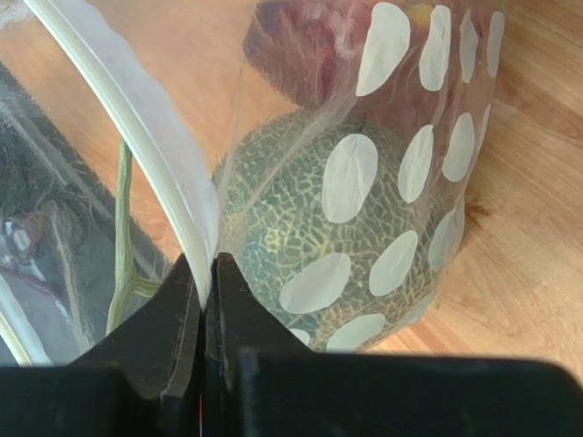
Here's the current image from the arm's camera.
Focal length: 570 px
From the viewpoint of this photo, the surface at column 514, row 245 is 12.6 in away.
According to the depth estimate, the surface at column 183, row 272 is 4.8 in from the camera.
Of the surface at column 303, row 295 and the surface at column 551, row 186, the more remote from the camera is the surface at column 551, row 186.
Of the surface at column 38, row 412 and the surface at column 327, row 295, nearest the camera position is the surface at column 38, row 412.
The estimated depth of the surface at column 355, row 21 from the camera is 7.0 in.
